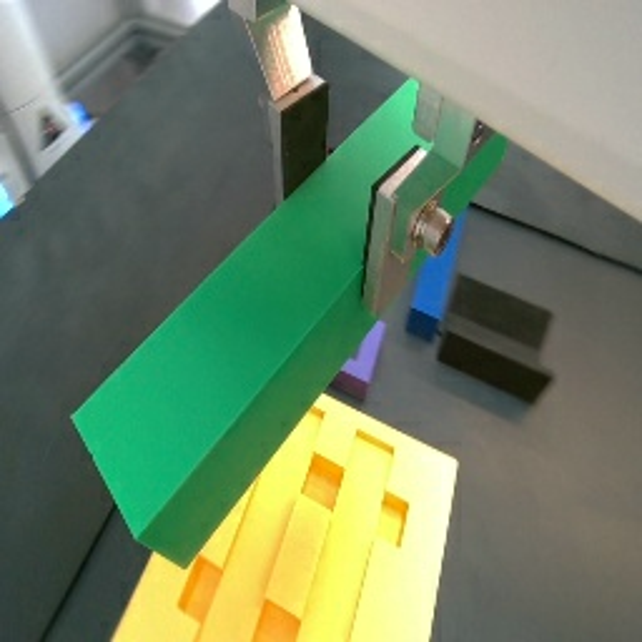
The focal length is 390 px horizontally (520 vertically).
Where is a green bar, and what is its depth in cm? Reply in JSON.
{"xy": [204, 405], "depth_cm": 12.0}
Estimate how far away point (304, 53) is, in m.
0.141
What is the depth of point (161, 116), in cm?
47.2
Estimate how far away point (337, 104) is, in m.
0.650
